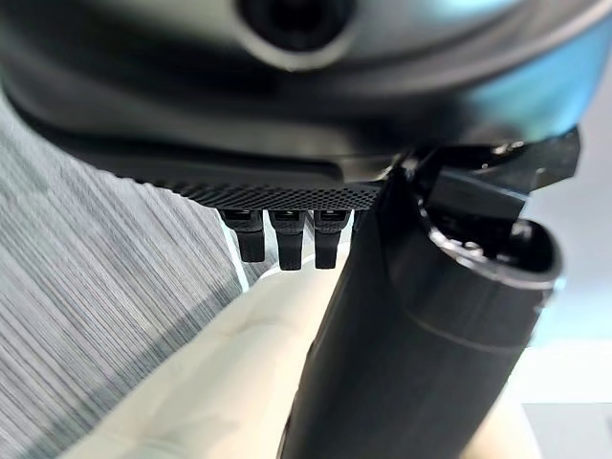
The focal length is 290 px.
What depth does the camera see pixel (50, 334) at? No need to be exact. Use a full sentence. Answer: The range from the camera to pixel (50, 334) is 54 cm.
Check which of pixel (413, 407) and pixel (36, 181) is farther from the camera. Use a full sentence. Answer: Out of pixel (413, 407) and pixel (36, 181), the one further from the camera is pixel (36, 181).
Which of pixel (313, 156) and pixel (162, 308) is at the front, depth-wise? Use a full sentence. Answer: In the comparison between pixel (313, 156) and pixel (162, 308), the closer to the camera is pixel (313, 156).
In this image, is pixel (535, 181) over 4 cm away from the camera? Answer: Yep.
Estimate how far from the lens pixel (375, 280) is. No need to be exact. Use a full sentence. Answer: The depth of pixel (375, 280) is 7 cm.
Measure pixel (375, 280) to pixel (313, 156), straight line. No need to be exact. Use a full sentence. Answer: The direct distance between pixel (375, 280) and pixel (313, 156) works out to 3 cm.
how far apart pixel (50, 334) and pixel (535, 181)
No need to be exact. Use a full sentence. Answer: The estimated distance from pixel (535, 181) to pixel (50, 334) is 76 cm.
